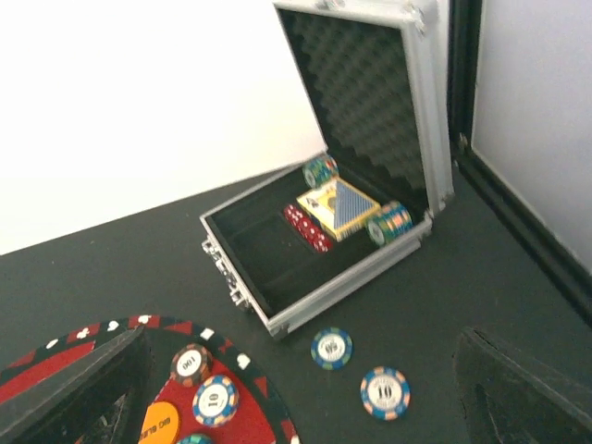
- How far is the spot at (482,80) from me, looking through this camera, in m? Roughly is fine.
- Depth: 0.46m.
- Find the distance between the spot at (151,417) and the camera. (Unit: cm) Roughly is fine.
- It's about 34cm away.
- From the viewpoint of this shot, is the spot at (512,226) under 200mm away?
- no
